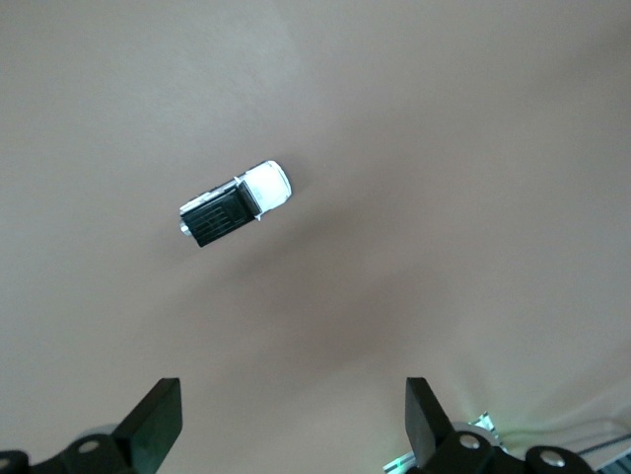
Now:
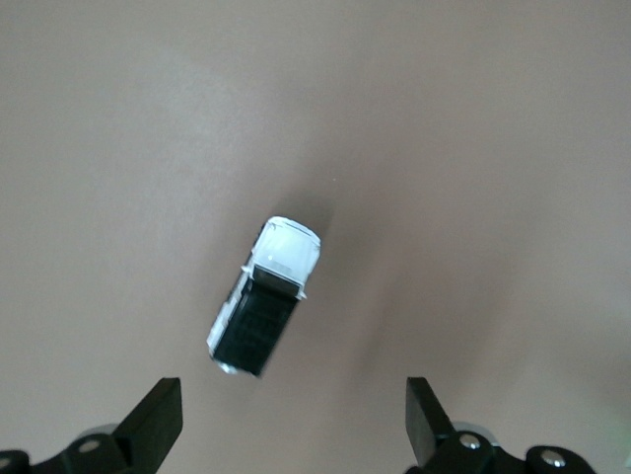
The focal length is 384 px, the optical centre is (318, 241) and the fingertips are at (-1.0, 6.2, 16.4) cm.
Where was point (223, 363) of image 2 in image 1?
[184, 224]
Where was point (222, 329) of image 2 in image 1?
[197, 204]
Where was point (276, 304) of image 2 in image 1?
[241, 212]
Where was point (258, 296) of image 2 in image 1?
[233, 199]
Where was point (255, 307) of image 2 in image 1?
[227, 204]
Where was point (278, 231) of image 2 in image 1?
[270, 171]
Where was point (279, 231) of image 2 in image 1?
[270, 171]
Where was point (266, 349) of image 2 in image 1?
[216, 234]
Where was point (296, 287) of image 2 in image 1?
[258, 211]
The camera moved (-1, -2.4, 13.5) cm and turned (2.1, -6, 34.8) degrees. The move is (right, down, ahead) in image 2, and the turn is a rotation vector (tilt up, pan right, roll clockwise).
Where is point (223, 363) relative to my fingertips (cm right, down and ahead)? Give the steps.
Same point in image 1: (184, 224)
Lens distortion: small
With the camera's turn undone = (184, 224) rotated by (-2.1, 6, -34.8) degrees = (243, 303)
Parallax in y = 303 - 363 = -60 px
Pixels from centre = 303 - 241 = 62 px
Depth = (focal length * move down - pixels from centre * move ahead) / parallax = (384 * (-2.4) - 62 * 13.5) / (-60) = (-921.6 - 837) / (-60) = -1758.6 / (-60) = 29.3 cm
Right of the camera = (x - centre x) * depth / focal length = (223 - 318) * 29.3 / 384 = -7.2 cm
Down from the camera = (y - centre y) * depth / focal length = (363 - 241) * 29.3 / 384 = 9.3 cm
Offset = (right, down, depth) - fingertips = (-7.2, 9.3, 29.3) - (-1.0, 6.2, 16.4) = (-6.2, 3.1, 12.9) cm
Between the fingers? no
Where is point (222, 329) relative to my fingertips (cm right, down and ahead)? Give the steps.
Same point in image 1: (197, 204)
Lens distortion: small
With the camera's turn undone = (197, 204) rotated by (-2.1, 6, -34.8) degrees = (242, 280)
Parallax in y = 280 - 329 = -49 px
Pixels from centre = 280 - 241 = 39 px
Depth = (focal length * move down - pixels from centre * move ahead) / parallax = (384 * (-2.4) - 39 * 13.5) / (-49) = (-921.6 - 526.5) / (-49) = -1448.1 / (-49) = 29.6 cm
Right of the camera = (x - centre x) * depth / focal length = (222 - 318) * 29.6 / 384 = -7.4 cm
Down from the camera = (y - centre y) * depth / focal length = (329 - 241) * 29.6 / 384 = 6.8 cm
Offset = (right, down, depth) - fingertips = (-7.4, 6.8, 29.6) - (-1.0, 6.2, 16.4) = (-6.4, 0.6, 13.2) cm
Between the fingers? no
